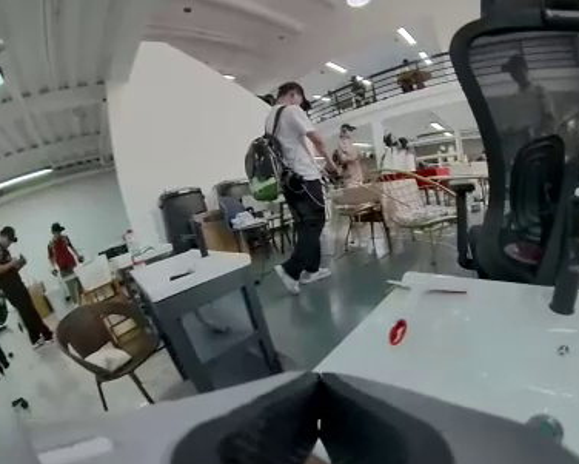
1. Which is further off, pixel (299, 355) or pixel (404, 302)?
pixel (299, 355)
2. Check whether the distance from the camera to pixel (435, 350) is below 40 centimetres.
yes
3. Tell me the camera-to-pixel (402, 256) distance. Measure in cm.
189.9 centimetres
